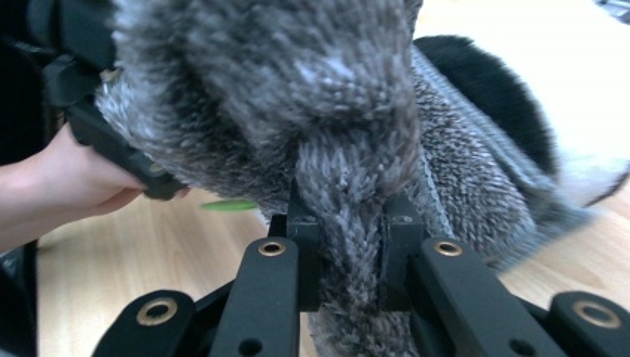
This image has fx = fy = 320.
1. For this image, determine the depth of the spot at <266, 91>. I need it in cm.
About 6.7 centimetres
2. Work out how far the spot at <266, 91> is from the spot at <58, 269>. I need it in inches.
About 13.6 inches
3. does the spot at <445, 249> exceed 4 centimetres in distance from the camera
Yes
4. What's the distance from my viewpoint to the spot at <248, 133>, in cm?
About 7.7 centimetres
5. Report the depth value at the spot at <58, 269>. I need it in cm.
About 30.2 centimetres
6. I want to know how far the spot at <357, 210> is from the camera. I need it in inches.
About 3.0 inches
